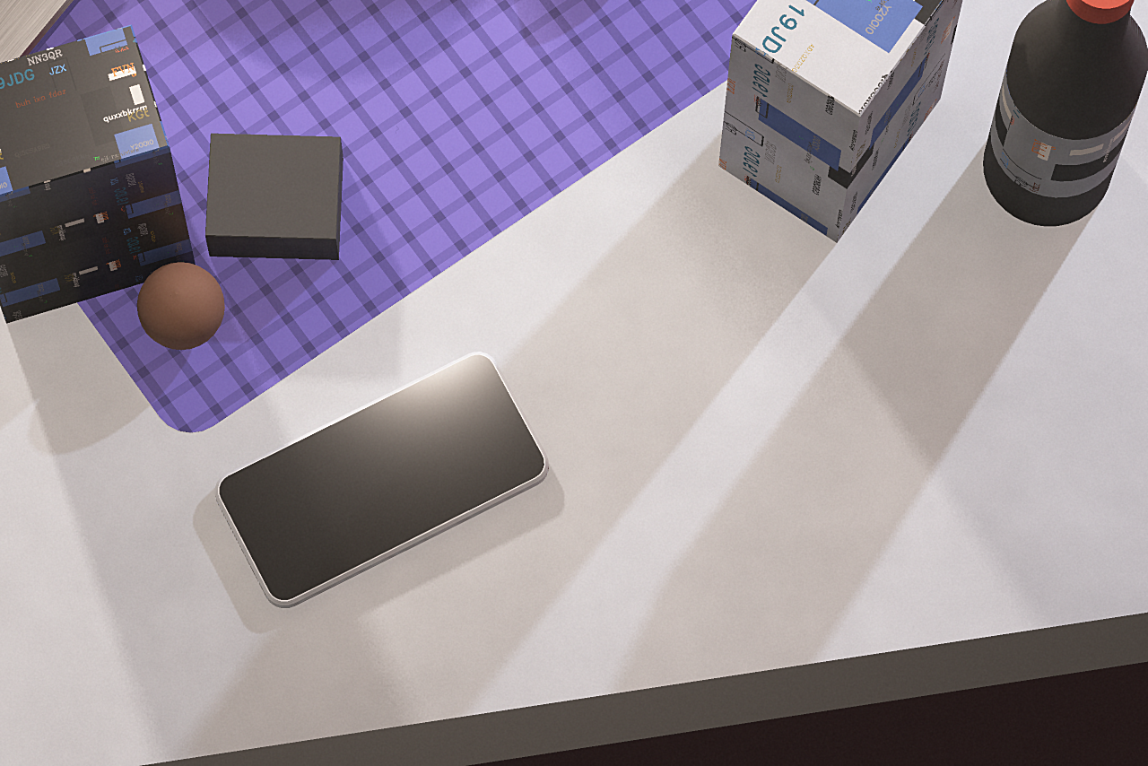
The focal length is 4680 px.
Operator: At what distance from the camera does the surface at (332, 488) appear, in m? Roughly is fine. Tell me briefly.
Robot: Looks like 2.1m.
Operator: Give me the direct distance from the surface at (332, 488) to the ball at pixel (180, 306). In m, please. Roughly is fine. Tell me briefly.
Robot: Best guess: 0.1m.
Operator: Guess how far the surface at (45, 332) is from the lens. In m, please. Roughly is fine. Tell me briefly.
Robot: 2.1m.
